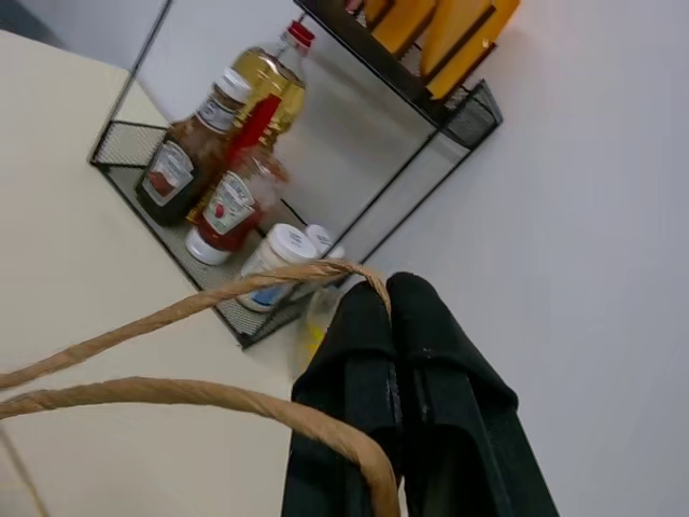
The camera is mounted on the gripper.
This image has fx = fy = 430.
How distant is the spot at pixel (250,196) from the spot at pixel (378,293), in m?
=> Approximately 0.419 m.
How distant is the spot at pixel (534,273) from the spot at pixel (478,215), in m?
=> Approximately 0.103 m.
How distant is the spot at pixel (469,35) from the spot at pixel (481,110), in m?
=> Approximately 0.077 m.
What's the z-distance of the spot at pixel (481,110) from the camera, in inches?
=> Approximately 18.1 in.
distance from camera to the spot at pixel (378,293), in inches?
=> Approximately 3.3 in.
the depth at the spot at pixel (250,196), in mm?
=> Approximately 481 mm.
